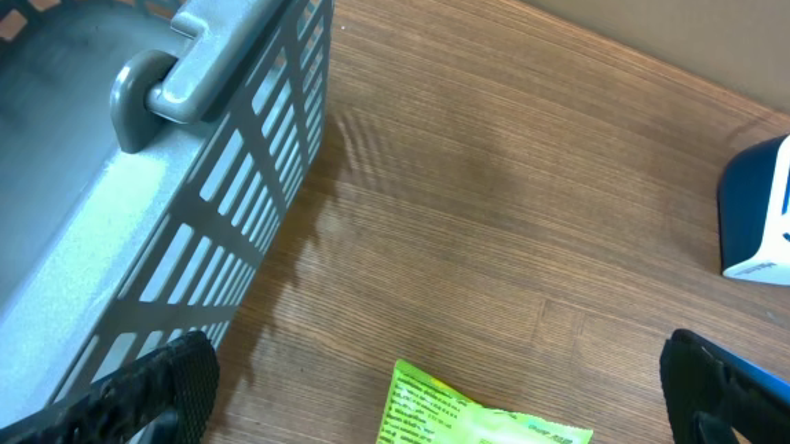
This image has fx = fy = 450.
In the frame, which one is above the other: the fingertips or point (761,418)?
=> The fingertips
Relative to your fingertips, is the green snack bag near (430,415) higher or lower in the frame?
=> Lower
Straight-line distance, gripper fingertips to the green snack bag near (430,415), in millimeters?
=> Roughly 243 millimeters
